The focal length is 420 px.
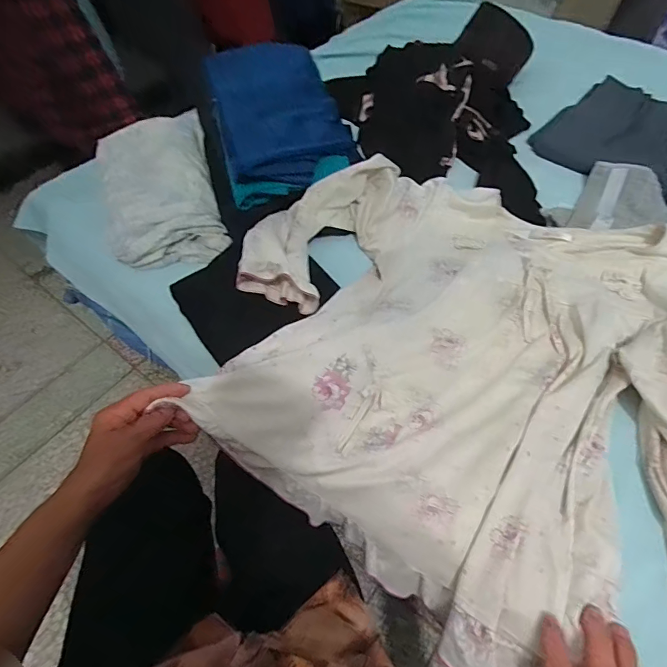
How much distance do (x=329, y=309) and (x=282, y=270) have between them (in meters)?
0.075

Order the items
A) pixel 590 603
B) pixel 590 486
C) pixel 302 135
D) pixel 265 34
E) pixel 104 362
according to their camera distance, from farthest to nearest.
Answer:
1. pixel 265 34
2. pixel 104 362
3. pixel 302 135
4. pixel 590 486
5. pixel 590 603

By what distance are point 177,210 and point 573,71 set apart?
847 millimetres

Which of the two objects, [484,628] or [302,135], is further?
[302,135]

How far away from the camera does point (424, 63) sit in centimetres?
93.1

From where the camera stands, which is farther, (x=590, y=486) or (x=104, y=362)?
(x=104, y=362)

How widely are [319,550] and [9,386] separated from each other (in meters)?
1.038

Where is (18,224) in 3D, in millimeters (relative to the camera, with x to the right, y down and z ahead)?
(-623, -215, 840)

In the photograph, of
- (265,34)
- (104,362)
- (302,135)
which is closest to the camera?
(302,135)

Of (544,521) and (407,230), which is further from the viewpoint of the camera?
(407,230)

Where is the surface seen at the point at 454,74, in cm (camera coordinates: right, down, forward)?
(22.9, -49.0, 80.2)

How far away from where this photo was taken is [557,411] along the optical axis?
0.456m

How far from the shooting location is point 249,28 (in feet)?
4.939

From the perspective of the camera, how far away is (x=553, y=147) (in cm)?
77.7

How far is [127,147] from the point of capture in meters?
0.770

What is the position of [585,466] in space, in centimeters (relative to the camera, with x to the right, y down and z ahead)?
(25.0, 13.2, 42.1)

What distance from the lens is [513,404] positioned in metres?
0.473

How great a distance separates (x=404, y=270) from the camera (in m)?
0.595

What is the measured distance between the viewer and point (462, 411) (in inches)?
18.79

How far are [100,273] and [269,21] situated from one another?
1095mm

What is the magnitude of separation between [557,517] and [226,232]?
1.870 feet

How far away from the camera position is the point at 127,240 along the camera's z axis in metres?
0.619

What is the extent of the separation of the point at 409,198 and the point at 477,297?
21.2cm
